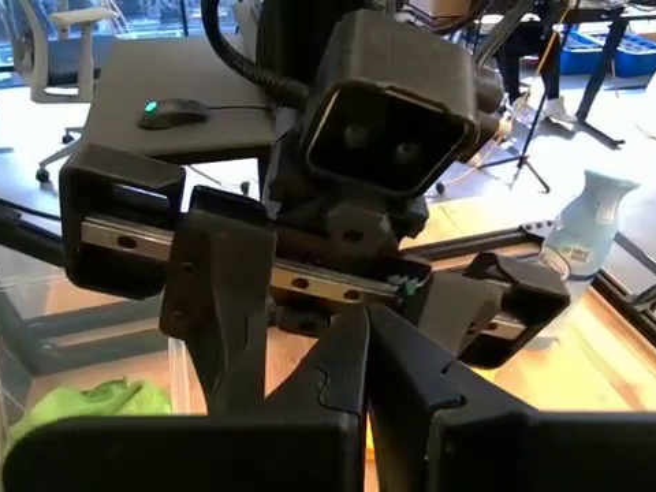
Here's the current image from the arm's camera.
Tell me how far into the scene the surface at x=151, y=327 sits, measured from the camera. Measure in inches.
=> about 19.6 inches
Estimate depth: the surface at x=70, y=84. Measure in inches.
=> about 74.7 inches
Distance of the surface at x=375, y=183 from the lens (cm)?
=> about 15.3 centimetres
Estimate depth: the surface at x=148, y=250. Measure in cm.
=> about 14.4 centimetres
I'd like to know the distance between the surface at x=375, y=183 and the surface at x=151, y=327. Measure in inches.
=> about 16.6 inches
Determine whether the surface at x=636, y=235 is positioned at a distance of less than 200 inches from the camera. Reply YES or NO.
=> YES
